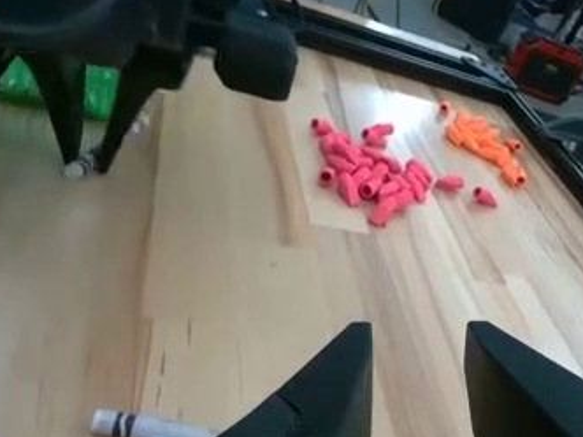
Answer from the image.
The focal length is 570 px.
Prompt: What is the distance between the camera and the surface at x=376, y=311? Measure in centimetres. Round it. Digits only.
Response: 31

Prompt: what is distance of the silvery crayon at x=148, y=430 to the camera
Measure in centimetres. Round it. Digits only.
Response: 21

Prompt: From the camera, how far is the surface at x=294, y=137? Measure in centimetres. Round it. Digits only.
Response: 44

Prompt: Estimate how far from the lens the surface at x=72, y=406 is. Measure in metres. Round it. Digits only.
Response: 0.22

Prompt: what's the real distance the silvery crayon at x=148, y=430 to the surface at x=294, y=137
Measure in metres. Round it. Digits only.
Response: 0.27

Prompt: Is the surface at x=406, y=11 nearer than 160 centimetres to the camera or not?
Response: nope

